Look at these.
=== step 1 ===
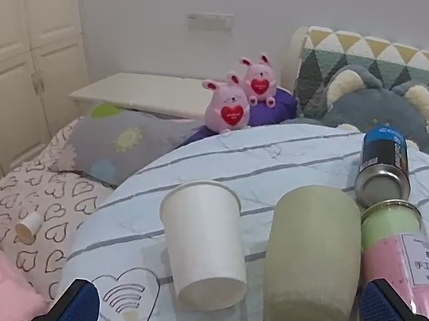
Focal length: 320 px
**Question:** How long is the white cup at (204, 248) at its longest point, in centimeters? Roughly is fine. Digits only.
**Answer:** 10

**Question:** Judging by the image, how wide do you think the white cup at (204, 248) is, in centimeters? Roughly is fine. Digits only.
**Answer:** 6

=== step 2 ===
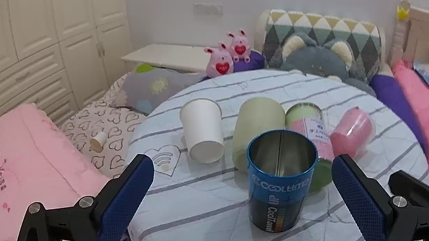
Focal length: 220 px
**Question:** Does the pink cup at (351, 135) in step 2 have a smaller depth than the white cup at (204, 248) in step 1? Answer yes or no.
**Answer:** no

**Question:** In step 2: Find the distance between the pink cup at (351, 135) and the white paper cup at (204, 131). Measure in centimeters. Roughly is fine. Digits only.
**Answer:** 22

